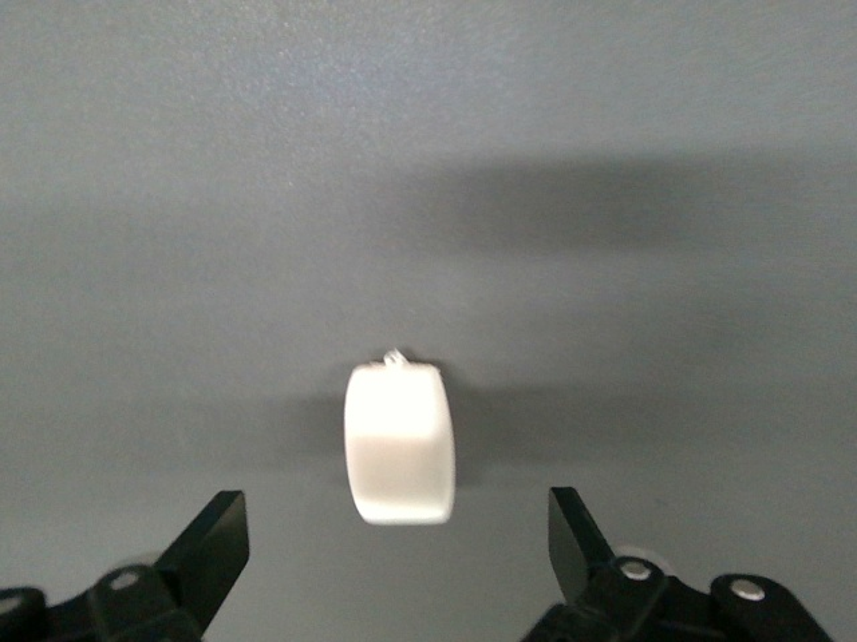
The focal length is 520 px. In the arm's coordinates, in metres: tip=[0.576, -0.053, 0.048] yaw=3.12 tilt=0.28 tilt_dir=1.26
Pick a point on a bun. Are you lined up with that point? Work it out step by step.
Bun: pixel (399, 442)
Going straight down, the gripper lands at: (411, 466)
Gap right in the picture ≈ -0.003 m
Gap up in the picture ≈ 0.010 m
Picture right, in the arm's axes = (cos(yaw), sin(yaw)) = (cos(3.12), sin(3.12)) = (-1.000, 0.022)
Picture up, in the arm's axes = (-sin(yaw), cos(yaw)) = (-0.022, -1.000)
Move = gap right × picture right + gap up × picture up = -0.003 × (-1.000, 0.022) + 0.010 × (-0.022, -1.000) = (0.003, -0.010) m
New position = tip + move = (0.576, -0.053) + (0.003, -0.010) = (0.579, -0.063) m
Length of the move = √(0.003² + (-0.010)²) = 0.010 m
Lined up (within 0.02 m)? 0.010 < 0.02, so yes
